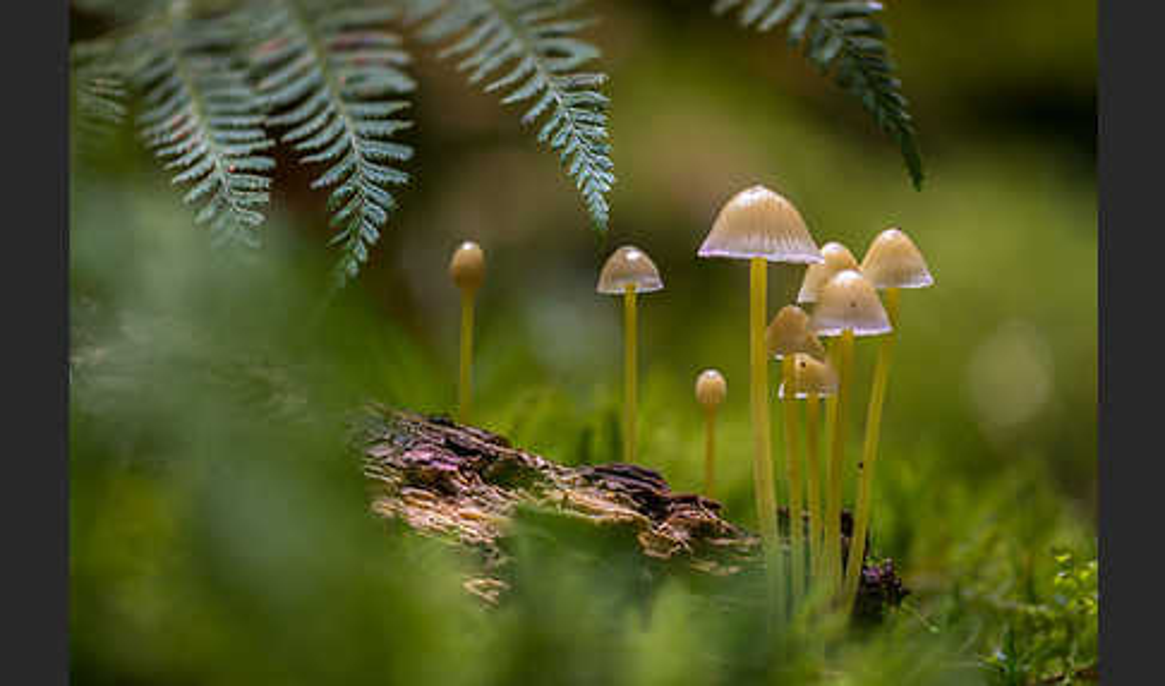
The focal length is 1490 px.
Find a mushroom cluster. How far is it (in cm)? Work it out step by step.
Position in the image: (799, 372)
Edge pixels: (698, 253), (856, 588)
Size in pixels = √((856 − 698)² + (588 − 253)²) = 370 px
True size ≈ 6.3 cm
Depth = focal length × true size ÷ size in pixels = 1490 × 6.3 ÷ 370 = 25.4 cm
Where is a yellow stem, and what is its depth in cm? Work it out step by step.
Position in the image: (763, 423)
Edge pixels: (753, 257), (770, 598)
Size in pixels = √((770 − 753)² + (598 − 257)²) = 341 px
True size ≈ 5.7 cm
Depth = focal length × true size ÷ size in pixels = 1490 × 5.7 ÷ 341 = 24.9 cm
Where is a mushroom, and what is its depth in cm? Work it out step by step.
Position in the image: (888, 277)
Edge pixels: (849, 598), (897, 229)
Size in pixels = √((897 − 849)² + (598 − 229)²) = 372 px
True size ≈ 6.3 cm
Depth = focal length × true size ÷ size in pixels = 1490 × 6.3 ÷ 372 = 25.2 cm
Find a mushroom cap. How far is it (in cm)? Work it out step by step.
Position in the image: (761, 229)
Edge pixels: (713, 224), (811, 236)
Size in pixels = √((811 − 713)² + (236 − 224)²) = 99 px
True size ≈ 1.6 cm
Depth = focal length × true size ÷ size in pixels = 1490 × 1.6 ÷ 99 = 24.1 cm
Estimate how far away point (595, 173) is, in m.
0.231
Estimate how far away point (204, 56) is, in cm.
26.6
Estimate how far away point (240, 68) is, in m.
0.265
